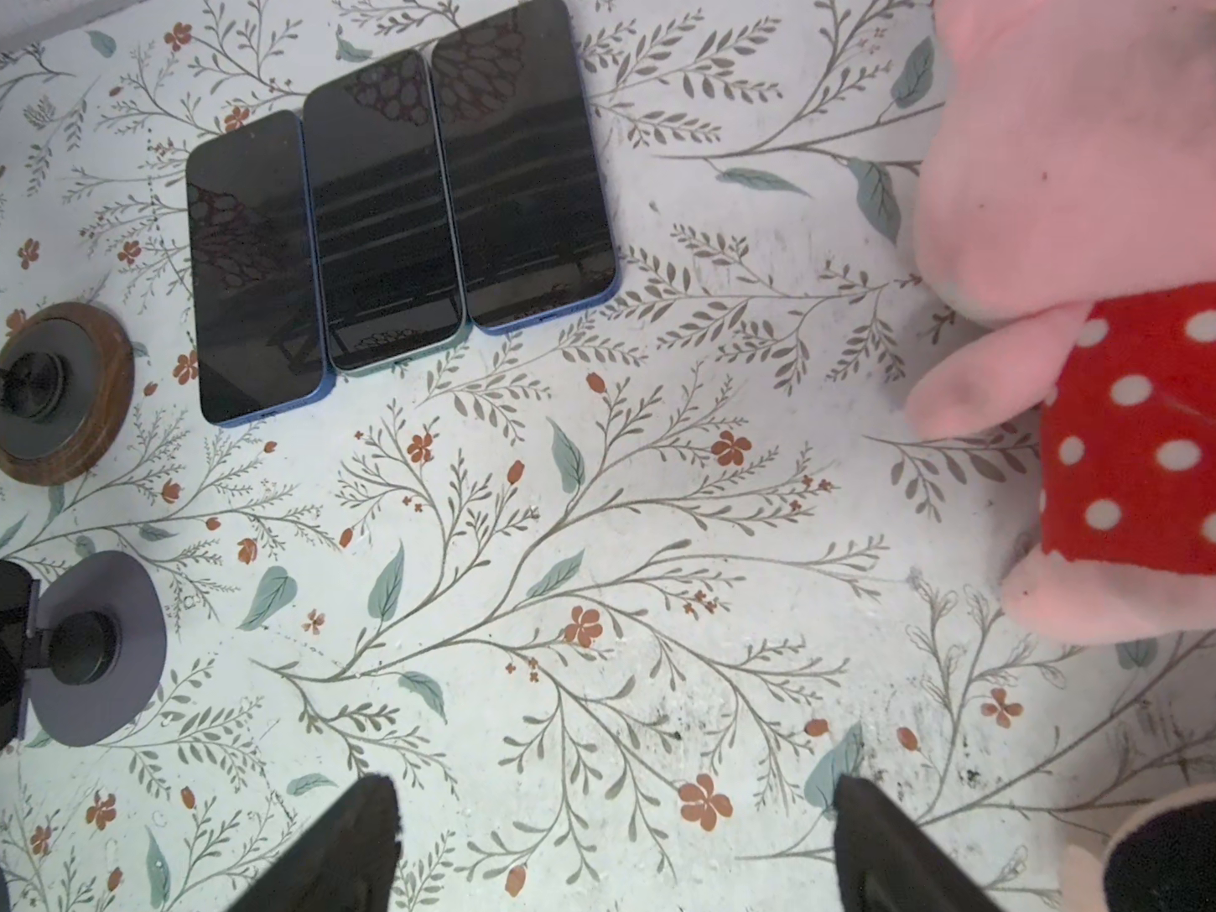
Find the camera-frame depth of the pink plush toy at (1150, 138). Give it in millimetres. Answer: 138 mm
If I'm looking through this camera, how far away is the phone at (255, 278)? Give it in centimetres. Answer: 28.0 cm
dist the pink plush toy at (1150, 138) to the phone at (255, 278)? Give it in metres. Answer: 0.342 m
